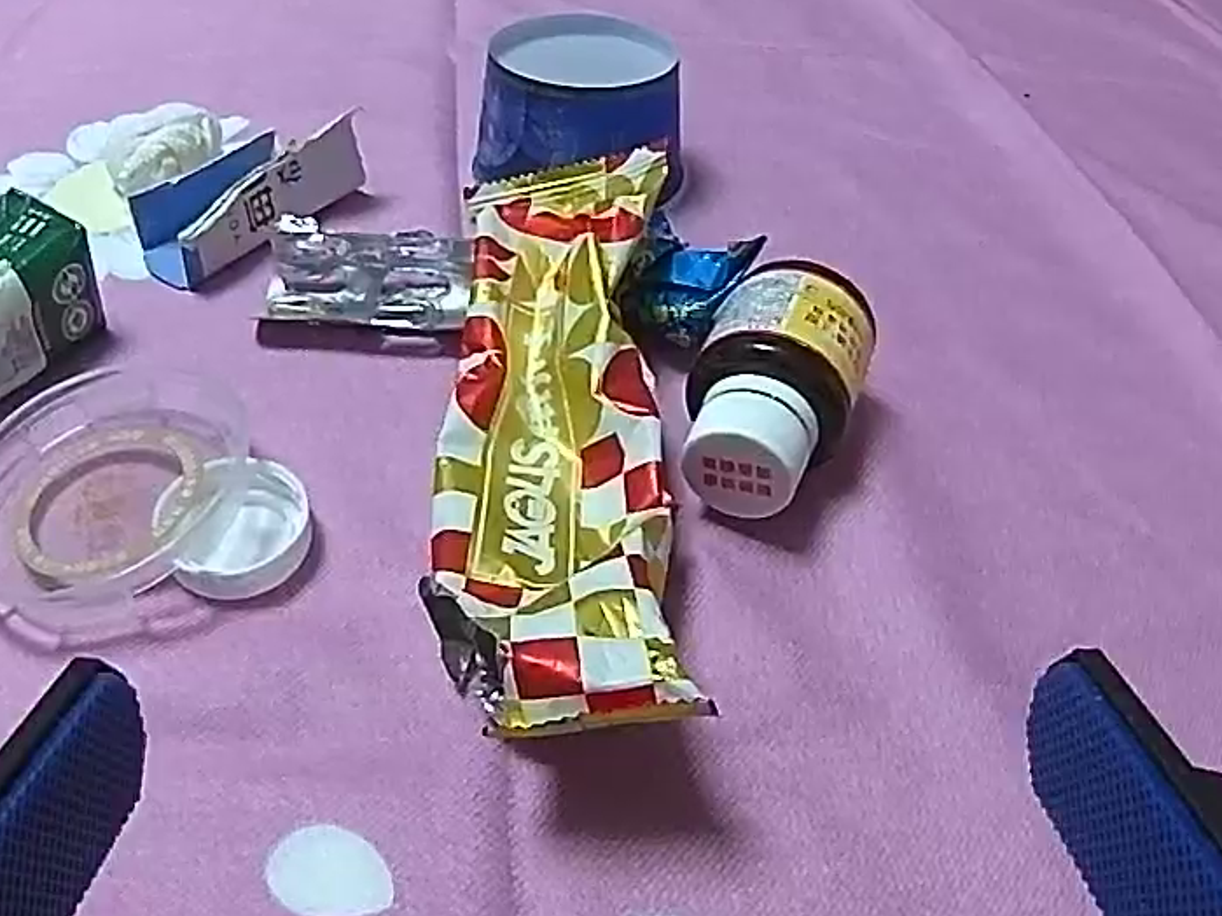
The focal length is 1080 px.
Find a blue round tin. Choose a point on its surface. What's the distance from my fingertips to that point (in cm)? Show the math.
Where the fingertips would meet: at (594, 676), depth ≈ 12.9 cm
Blue round tin: at (584, 105), depth ≈ 36.3 cm
Forward = object depth - fingertip depth = 36.3 - 12.9 = 23.4 cm
Right of the fingertips ≈ -0.1 cm
Down from the fingertips ≈ -13.0 cm
Straight-line distance = sqrt(forward^2 + right^2 + down^2) = sqrt(23.4^2 + (-0.1)^2 + (-13.0)^2) = 26.8 cm
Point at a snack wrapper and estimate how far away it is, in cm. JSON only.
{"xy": [563, 464], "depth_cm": 27.5}
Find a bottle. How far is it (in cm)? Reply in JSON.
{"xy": [773, 385], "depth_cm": 26.9}
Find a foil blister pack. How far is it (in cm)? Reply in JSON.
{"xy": [371, 280], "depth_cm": 34.6}
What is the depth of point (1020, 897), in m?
0.199
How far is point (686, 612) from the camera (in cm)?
25.8
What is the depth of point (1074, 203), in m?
0.415
